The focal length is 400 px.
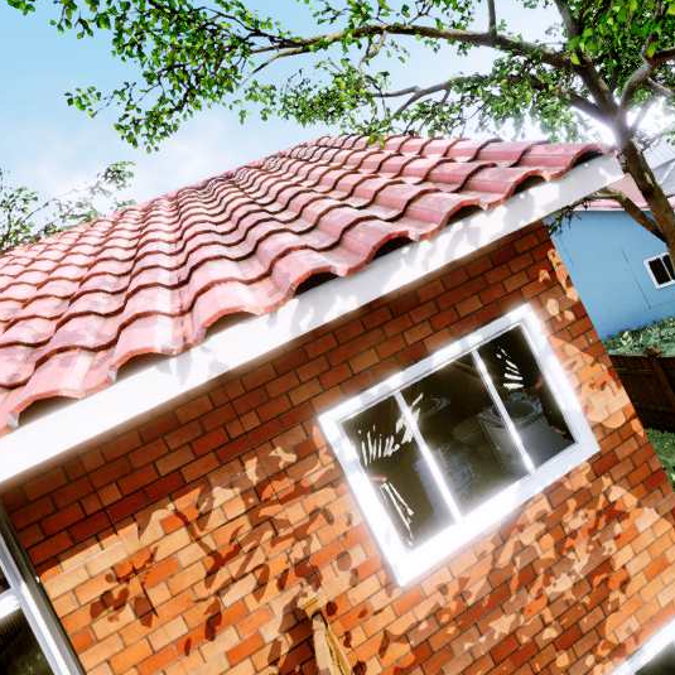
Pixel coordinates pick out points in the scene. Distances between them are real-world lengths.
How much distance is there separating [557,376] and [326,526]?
223cm

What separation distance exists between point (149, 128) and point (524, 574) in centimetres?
965

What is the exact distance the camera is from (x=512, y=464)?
4.53 meters

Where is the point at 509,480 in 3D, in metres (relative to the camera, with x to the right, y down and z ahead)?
(2.12, 1.73, 4.97)

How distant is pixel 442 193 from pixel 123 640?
147 inches

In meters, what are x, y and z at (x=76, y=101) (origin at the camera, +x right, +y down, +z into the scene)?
(-4.80, -4.38, 7.46)

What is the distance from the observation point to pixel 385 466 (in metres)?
3.28

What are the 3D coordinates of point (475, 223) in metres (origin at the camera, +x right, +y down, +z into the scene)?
(0.94, -0.78, 2.65)

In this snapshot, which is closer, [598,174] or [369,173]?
[598,174]

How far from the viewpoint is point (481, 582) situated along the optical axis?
3229 millimetres

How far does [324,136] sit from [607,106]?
23.7 ft

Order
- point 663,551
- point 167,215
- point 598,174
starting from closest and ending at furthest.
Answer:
point 598,174 < point 663,551 < point 167,215

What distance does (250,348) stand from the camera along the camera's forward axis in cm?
241

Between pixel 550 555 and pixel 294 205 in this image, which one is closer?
pixel 550 555

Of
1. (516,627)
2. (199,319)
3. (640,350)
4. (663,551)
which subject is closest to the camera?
(199,319)

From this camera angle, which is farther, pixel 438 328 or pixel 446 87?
pixel 446 87

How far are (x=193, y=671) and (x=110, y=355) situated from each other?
7.19ft

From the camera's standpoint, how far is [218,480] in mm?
2965

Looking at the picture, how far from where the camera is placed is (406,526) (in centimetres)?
323

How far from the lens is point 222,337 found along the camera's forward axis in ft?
7.83

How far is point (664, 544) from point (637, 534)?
0.29 metres

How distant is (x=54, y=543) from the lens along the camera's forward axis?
281 cm

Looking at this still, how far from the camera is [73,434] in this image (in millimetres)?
2263
